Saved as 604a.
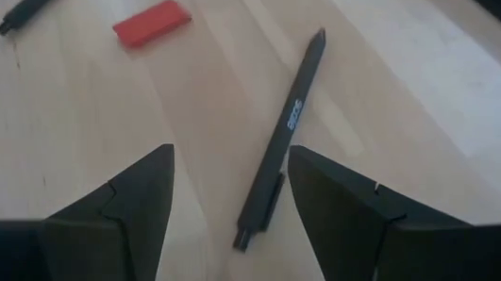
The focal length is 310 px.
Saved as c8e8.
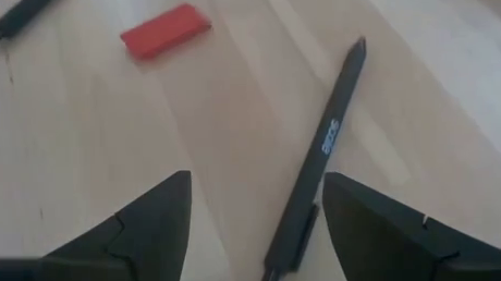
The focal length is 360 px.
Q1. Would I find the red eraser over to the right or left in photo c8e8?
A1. Left

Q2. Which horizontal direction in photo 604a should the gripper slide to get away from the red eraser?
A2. Right

